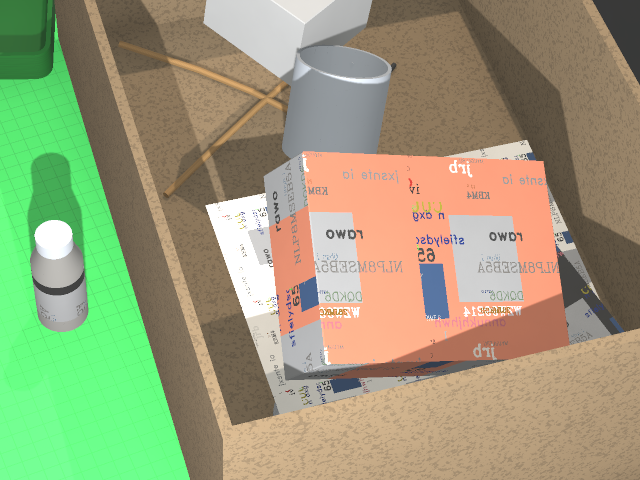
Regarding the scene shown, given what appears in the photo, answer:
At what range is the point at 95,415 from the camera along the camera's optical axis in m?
1.41

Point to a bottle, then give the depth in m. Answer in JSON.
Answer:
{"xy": [58, 278], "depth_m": 1.403}

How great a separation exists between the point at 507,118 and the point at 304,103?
28.2 centimetres

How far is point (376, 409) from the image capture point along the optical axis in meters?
1.18

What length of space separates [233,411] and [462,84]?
424 mm

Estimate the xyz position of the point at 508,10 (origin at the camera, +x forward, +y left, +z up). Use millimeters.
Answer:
(1590, -173, 210)

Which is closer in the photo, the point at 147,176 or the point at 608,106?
the point at 147,176

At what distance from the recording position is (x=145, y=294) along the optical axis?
141.2cm

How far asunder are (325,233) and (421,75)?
0.46 m

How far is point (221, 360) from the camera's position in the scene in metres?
1.45

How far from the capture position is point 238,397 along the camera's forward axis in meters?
1.43

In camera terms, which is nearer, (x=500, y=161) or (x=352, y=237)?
(x=352, y=237)

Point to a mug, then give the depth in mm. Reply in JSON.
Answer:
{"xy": [336, 101], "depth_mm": 1406}

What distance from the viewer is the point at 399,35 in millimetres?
1688

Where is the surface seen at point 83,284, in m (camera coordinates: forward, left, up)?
(1.435, 0.196, -0.037)

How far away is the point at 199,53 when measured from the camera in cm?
166.1

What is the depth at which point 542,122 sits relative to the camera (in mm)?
1566

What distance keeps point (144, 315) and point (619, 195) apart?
40.6cm

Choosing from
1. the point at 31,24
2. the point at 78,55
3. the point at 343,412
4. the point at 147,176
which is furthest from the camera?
the point at 31,24
